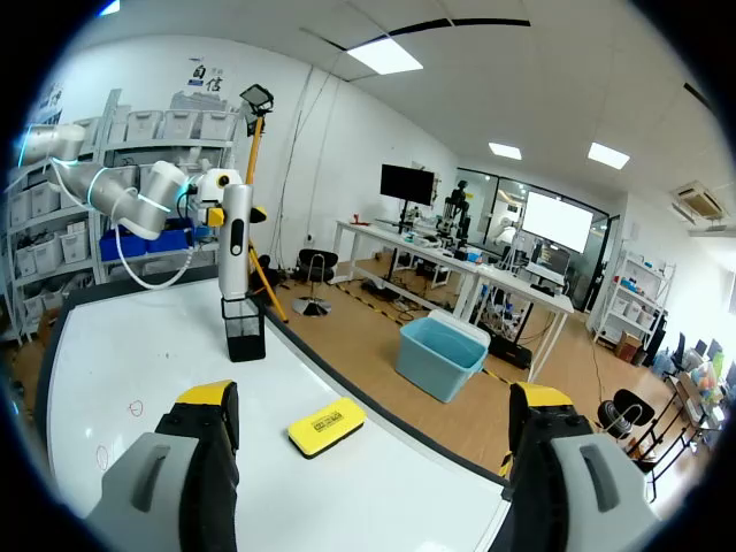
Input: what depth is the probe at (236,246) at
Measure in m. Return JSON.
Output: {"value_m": 0.326}
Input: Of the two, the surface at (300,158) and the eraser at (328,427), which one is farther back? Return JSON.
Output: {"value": "surface at (300,158)"}
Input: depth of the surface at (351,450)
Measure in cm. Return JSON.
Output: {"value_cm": 27.1}
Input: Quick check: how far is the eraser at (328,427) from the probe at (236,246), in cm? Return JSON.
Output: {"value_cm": 29.2}
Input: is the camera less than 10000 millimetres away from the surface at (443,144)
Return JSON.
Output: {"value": true}
